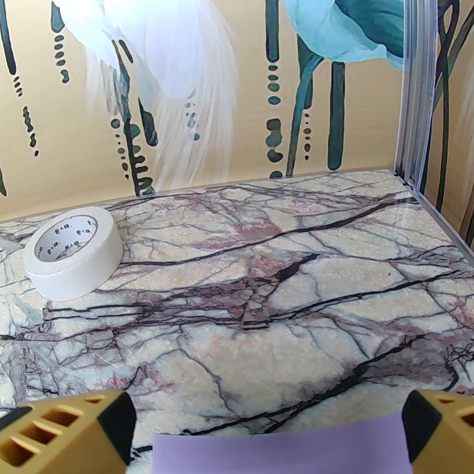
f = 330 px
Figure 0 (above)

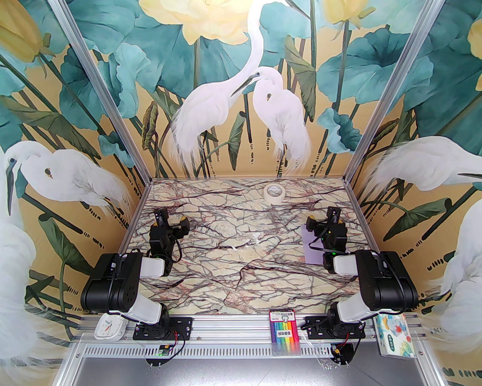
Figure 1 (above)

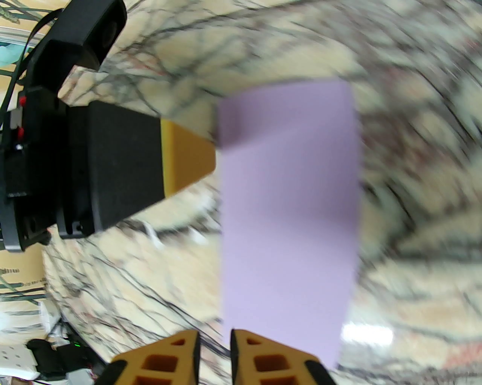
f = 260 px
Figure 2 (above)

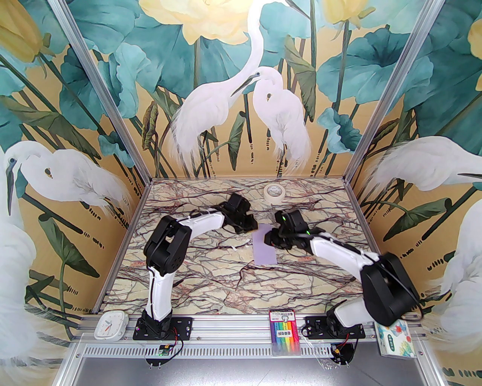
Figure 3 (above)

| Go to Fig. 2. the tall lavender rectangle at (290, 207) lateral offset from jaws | 44 millimeters right |
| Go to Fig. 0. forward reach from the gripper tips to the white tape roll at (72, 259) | 158 millimeters |
